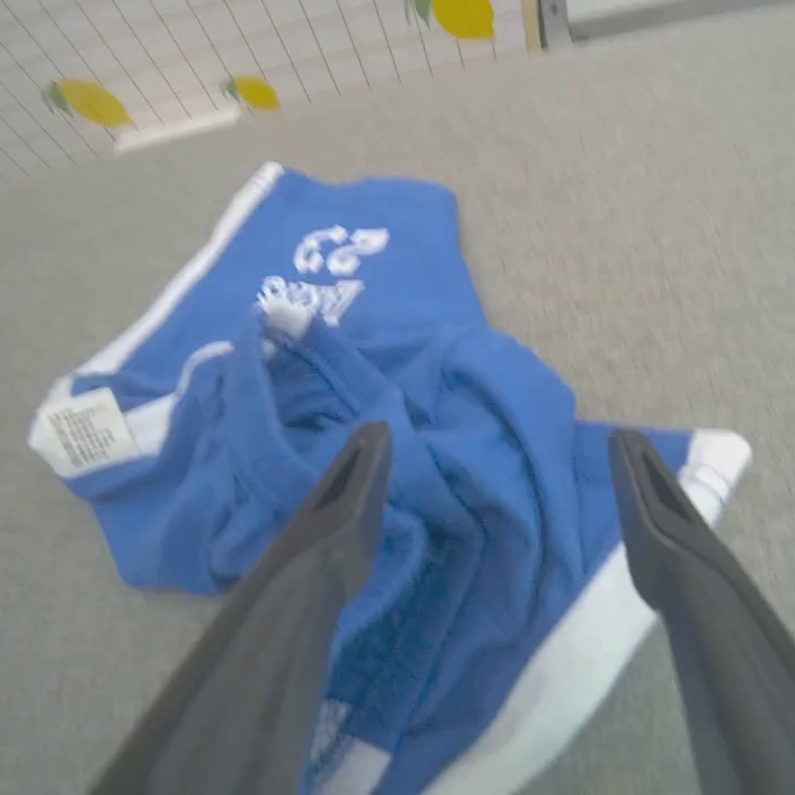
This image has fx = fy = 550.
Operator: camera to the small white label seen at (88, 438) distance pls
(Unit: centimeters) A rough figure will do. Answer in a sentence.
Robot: From the viewpoint of this photo, the small white label seen at (88, 438) is 20 centimeters away.
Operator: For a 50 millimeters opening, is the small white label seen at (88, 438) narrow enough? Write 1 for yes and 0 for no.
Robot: 1
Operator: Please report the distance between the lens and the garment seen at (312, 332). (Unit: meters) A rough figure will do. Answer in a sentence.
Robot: The garment seen at (312, 332) has a depth from the camera of 0.19 meters.
